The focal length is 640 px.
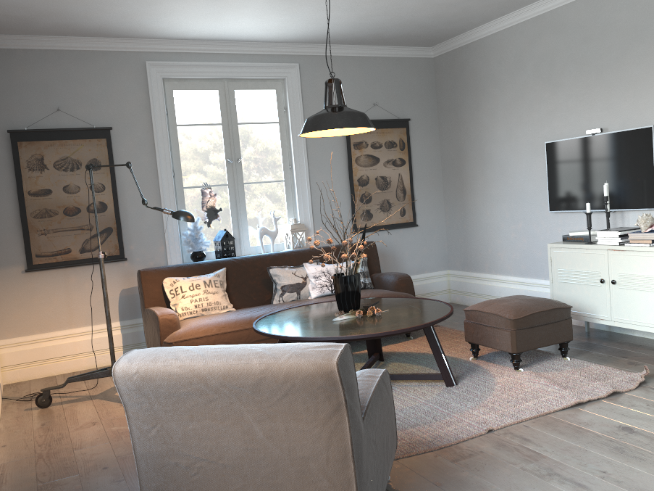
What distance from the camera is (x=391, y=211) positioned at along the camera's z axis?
668 centimetres

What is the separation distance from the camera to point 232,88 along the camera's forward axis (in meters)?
6.00

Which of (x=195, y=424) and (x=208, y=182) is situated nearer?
(x=195, y=424)

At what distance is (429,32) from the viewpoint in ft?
20.1

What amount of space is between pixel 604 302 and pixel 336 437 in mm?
3186

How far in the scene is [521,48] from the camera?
5.70m

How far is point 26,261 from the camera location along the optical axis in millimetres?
5241

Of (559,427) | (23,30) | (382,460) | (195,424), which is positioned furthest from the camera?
(23,30)

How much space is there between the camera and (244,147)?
19.9 feet

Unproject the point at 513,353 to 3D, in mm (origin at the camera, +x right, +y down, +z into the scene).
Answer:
(1213, 703, 4153)

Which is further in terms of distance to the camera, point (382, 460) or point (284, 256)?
point (284, 256)

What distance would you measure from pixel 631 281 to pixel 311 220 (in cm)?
302

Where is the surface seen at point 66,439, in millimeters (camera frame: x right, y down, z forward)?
(-1508, 1123, 3738)

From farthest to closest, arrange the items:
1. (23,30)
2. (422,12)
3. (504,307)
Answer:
(422,12) → (23,30) → (504,307)

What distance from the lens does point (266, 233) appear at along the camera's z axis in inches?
234

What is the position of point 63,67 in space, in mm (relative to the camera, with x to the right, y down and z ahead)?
(-2164, -1463, 5341)

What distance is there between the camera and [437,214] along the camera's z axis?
697 centimetres

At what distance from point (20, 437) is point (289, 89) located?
3807 mm

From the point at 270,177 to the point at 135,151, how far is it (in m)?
1.27

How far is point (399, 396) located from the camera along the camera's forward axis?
392 cm

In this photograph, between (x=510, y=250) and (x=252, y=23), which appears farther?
(x=510, y=250)

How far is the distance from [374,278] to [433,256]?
4.61 ft

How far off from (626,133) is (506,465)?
9.87ft
